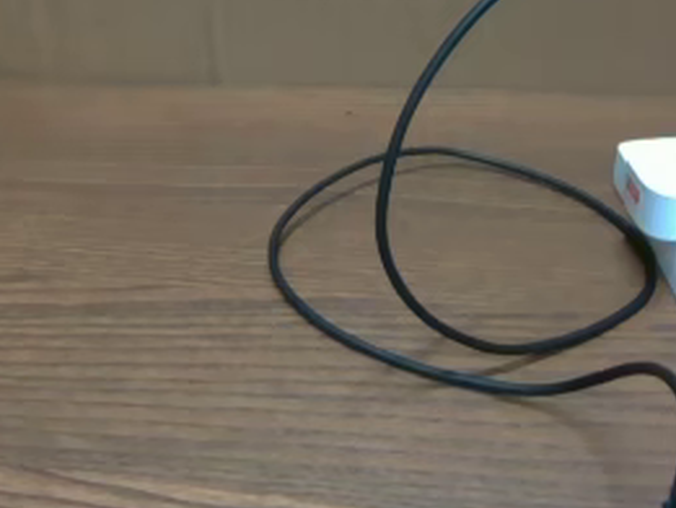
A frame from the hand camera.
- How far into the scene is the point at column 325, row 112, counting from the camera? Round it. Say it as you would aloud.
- fifty-eight centimetres
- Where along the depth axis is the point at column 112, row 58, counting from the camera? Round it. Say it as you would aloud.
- sixty-three centimetres
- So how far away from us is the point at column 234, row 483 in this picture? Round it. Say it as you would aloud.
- thirty-two centimetres
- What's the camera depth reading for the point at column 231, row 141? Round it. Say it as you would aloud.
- fifty-five centimetres
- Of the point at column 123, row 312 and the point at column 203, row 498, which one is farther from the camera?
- the point at column 123, row 312
